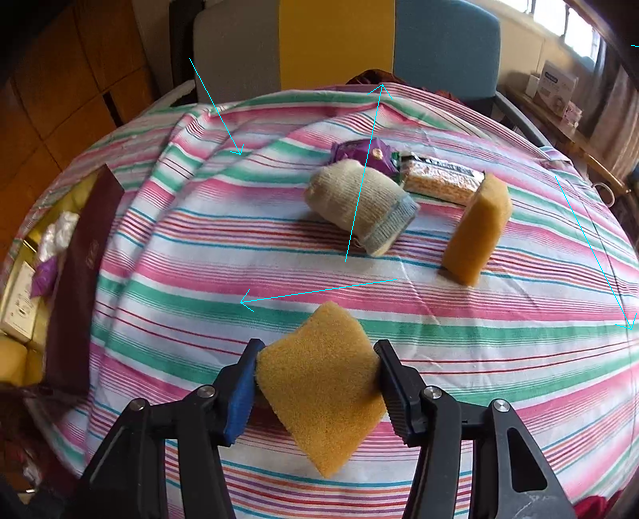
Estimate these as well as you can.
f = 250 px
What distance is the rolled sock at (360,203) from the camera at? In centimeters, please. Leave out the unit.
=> 15.4
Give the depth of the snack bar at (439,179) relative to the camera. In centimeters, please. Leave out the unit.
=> 19.2
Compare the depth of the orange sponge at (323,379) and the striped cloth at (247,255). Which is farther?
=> striped cloth
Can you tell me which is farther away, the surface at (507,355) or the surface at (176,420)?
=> surface at (507,355)
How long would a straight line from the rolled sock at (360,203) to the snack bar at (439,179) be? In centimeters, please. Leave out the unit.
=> 10.1
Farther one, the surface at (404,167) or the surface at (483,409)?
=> surface at (404,167)
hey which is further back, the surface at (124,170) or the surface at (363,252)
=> surface at (124,170)
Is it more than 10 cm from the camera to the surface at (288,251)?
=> Yep
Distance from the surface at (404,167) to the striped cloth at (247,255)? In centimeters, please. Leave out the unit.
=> 16.2
